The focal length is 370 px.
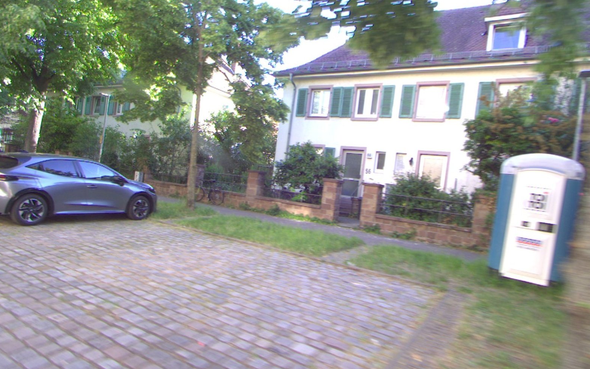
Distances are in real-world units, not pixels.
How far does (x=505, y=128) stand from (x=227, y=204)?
10112 millimetres

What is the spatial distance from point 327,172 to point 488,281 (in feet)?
25.3

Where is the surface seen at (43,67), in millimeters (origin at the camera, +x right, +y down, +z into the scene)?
(-11777, -5247, 17595)

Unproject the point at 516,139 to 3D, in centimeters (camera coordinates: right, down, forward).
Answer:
(569, -110, 959)

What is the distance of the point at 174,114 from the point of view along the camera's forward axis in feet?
36.0

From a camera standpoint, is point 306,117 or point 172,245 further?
point 306,117

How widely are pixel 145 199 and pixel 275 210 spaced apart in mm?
5192

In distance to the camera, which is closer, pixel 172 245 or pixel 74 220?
pixel 172 245

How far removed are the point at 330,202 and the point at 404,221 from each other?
2626 mm

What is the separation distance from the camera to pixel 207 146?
23811 mm

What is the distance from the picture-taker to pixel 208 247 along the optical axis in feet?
24.0

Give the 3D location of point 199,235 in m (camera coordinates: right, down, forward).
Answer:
(-2.19, 1.14, 8.57)

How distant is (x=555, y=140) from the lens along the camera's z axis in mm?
9712

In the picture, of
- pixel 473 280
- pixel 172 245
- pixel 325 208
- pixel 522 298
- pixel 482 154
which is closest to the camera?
pixel 522 298

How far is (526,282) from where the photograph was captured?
6.43 metres

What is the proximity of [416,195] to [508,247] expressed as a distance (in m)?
5.52

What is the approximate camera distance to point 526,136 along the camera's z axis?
947 centimetres

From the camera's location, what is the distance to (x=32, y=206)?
746 cm

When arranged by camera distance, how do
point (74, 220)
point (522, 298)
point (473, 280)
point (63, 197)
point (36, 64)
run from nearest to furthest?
point (522, 298), point (473, 280), point (63, 197), point (74, 220), point (36, 64)

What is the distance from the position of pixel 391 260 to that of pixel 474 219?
4.42 metres

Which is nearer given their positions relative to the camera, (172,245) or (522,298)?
(522,298)

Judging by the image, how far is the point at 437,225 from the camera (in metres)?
11.0

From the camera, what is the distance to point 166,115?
10.7 metres
